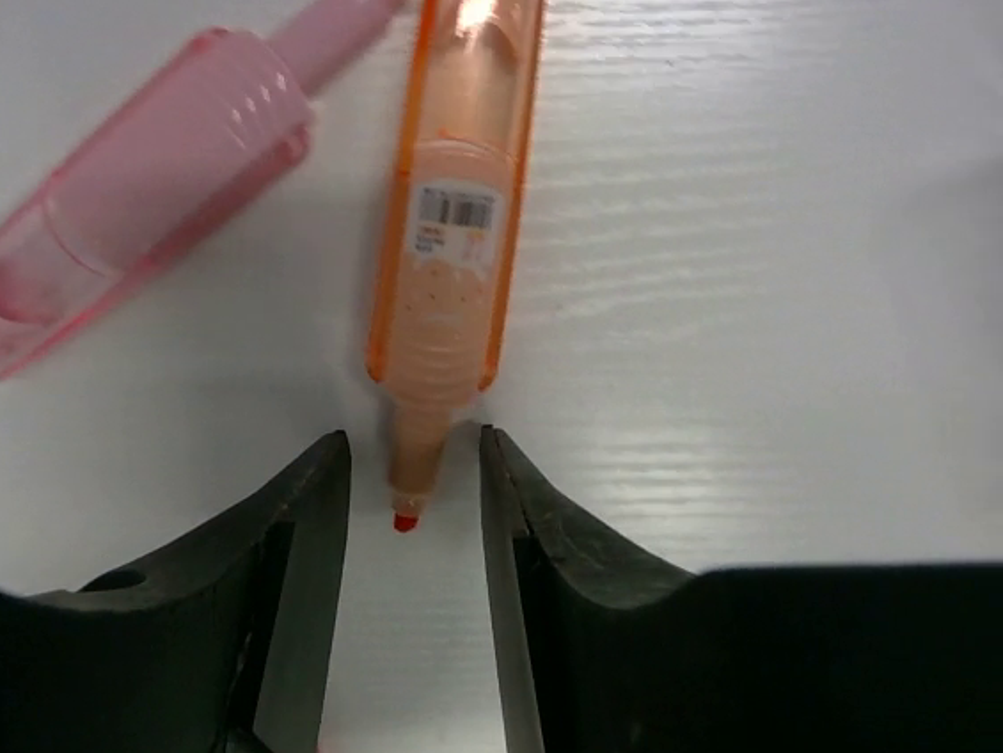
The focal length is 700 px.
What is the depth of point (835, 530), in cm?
16.5
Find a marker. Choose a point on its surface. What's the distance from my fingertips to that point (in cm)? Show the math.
Where the fingertips would meet: at (413, 447), depth ≈ 14.9 cm
Marker: at (215, 128), depth ≈ 12.5 cm
Forward = object depth - fingertip depth = 12.5 - 14.9 = -2.4 cm
Right of the fingertips ≈ -3.5 cm
Down from the fingertips ≈ -6.0 cm
Straight-line distance = sqrt(forward^2 + right^2 + down^2) = sqrt((-2.4)^2 + (-3.5)^2 + (-6.0)^2) = 7.3 cm
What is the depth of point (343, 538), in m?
0.134
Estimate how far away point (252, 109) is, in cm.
12.5
